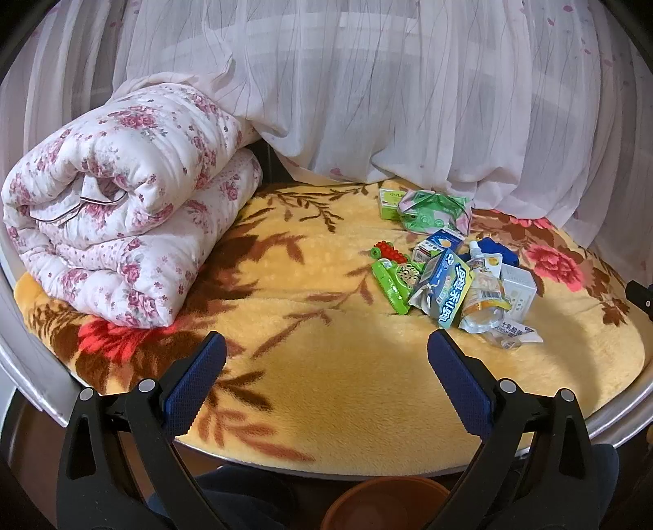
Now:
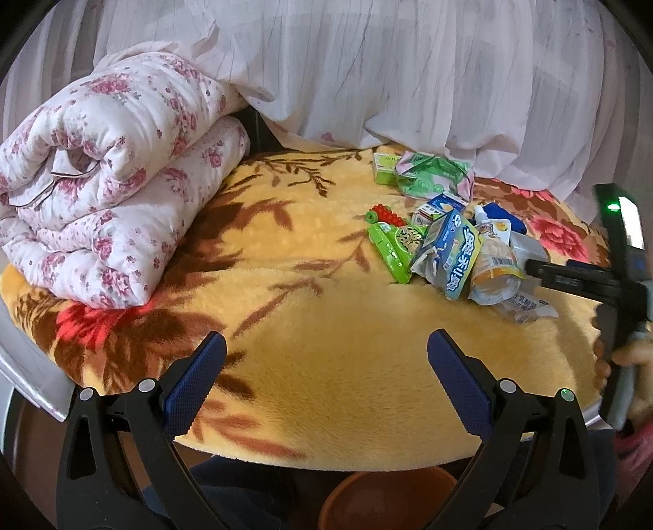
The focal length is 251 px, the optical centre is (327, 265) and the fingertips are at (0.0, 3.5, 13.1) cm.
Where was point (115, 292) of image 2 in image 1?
[141, 313]
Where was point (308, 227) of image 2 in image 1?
[318, 260]
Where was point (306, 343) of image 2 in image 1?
[318, 364]
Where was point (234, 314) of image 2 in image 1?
[253, 339]
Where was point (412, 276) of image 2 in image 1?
[410, 308]
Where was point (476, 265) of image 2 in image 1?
[466, 298]
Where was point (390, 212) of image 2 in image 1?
[392, 249]
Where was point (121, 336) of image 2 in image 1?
[147, 353]
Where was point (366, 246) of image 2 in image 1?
[370, 280]
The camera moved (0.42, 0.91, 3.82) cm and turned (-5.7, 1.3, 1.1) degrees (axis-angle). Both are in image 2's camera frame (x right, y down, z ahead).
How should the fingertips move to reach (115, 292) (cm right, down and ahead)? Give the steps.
Same point in image 1: (141, 313)
Lens distortion: too large to triangulate
Estimated depth ≈ 20.8 cm
Right of the camera ≈ -24.2 cm
Down from the camera ≈ 3.1 cm
Offset = (right, down, depth) - fingertips = (-24.2, 3.1, 20.8) - (0.0, 3.5, 13.1) = (-24.2, -0.4, 7.7) cm
Between the fingers? no
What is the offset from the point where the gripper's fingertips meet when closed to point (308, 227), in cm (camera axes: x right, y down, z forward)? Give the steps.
Same point in image 1: (318, 260)
Lens distortion: small
With the camera's turn undone = (318, 260) rotated by (5.7, -1.3, -1.1) degrees = (312, 235)
Shift in y = 235 - 227 = 8 px, too small to triangulate
Estimated depth ≈ 36.1 cm
Right of the camera = (x - centre x) * depth / focal length = (308 - 327) * 36.1 / 251 = -2.7 cm
Down from the camera = (y - centre y) * depth / focal length = (227 - 265) * 36.1 / 251 = -5.5 cm
Offset = (right, down, depth) - fingertips = (-2.7, -5.5, 36.1) - (0.0, 3.5, 13.1) = (-2.7, -9.0, 23.0) cm
Between the fingers? no
